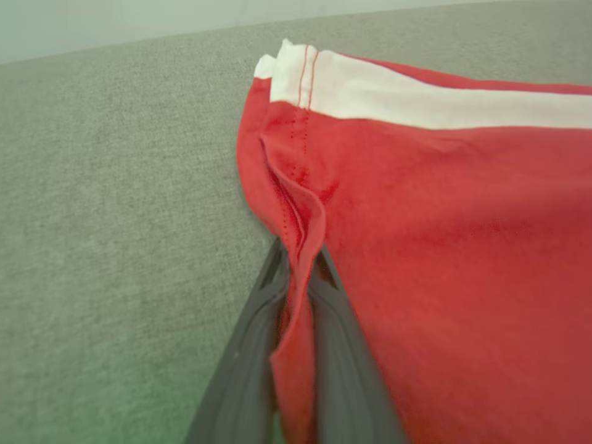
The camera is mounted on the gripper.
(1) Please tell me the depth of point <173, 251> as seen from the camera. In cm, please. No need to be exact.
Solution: 10 cm
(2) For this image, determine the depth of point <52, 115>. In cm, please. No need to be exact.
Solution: 13 cm
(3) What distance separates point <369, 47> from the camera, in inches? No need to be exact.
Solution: 7 in
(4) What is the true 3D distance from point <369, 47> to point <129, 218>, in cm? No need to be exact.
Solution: 17 cm
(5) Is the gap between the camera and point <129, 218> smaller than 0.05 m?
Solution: No
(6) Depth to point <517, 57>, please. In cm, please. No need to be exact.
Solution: 19 cm
